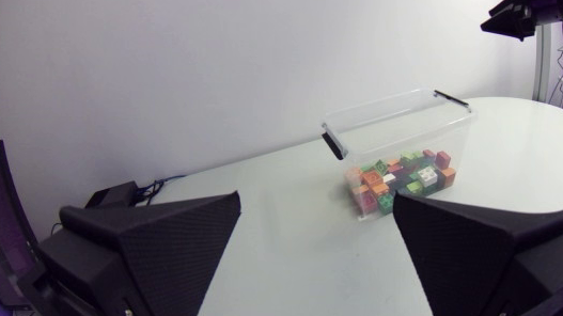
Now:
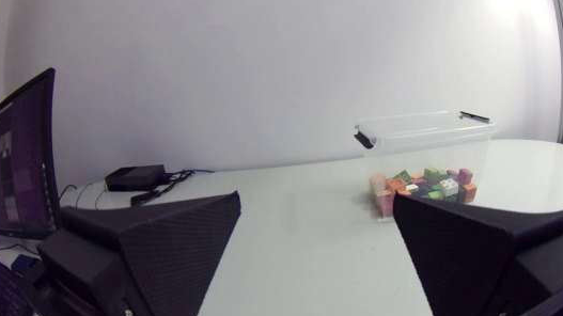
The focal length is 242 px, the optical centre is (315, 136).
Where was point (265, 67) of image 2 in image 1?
[215, 59]
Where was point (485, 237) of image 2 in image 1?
on the gripper
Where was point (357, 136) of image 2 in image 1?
[325, 137]
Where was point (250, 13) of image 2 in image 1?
[189, 2]
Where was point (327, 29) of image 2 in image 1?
[277, 5]
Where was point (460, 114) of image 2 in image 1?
[435, 93]
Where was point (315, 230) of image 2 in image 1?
[298, 239]
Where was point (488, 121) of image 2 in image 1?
[467, 106]
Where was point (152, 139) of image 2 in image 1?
[116, 156]
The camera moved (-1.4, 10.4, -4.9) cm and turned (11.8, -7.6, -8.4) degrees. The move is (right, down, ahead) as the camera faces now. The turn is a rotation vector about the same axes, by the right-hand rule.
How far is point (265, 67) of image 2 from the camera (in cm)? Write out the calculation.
Match in image 1: (215, 59)
Lens distortion: too large to triangulate
Depth ≈ 74.9 cm
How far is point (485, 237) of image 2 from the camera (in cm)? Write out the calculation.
Match in image 1: it moves with the camera, so can't triangulate
Depth ≈ 5.0 cm
